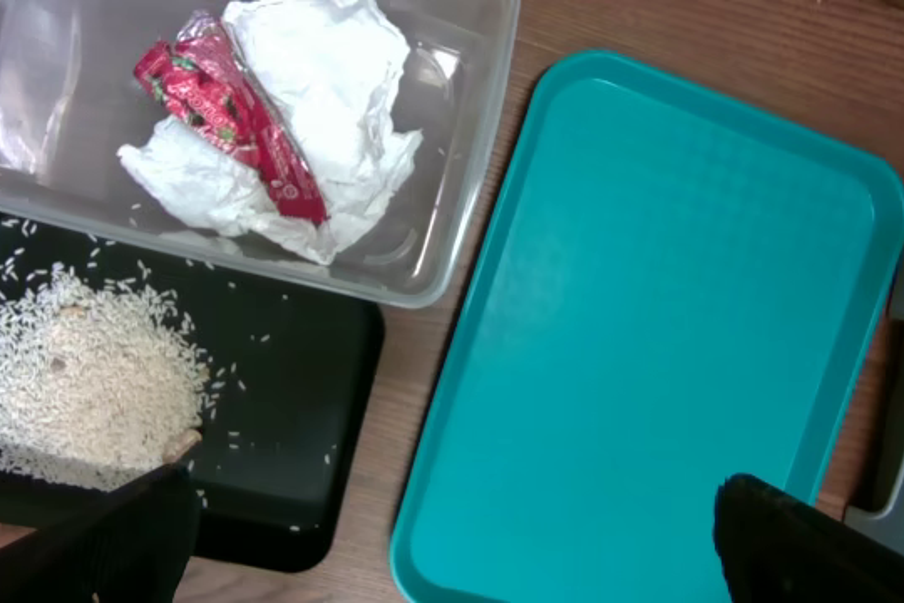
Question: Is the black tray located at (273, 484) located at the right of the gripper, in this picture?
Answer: No

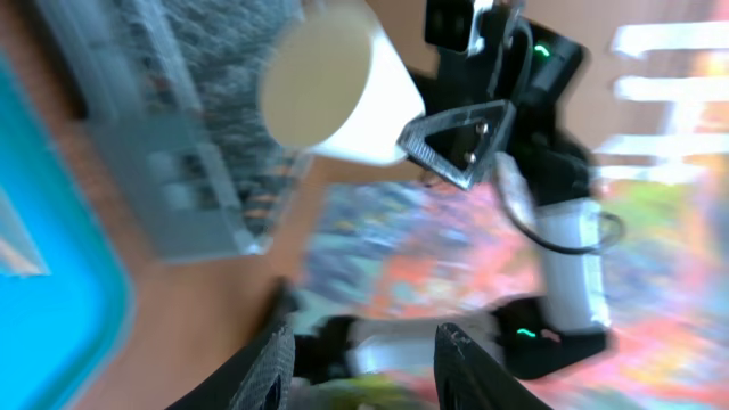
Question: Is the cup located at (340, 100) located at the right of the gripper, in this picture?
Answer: No

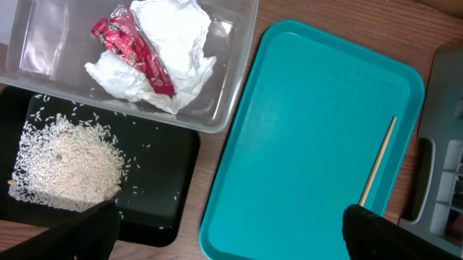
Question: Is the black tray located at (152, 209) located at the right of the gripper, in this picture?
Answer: No

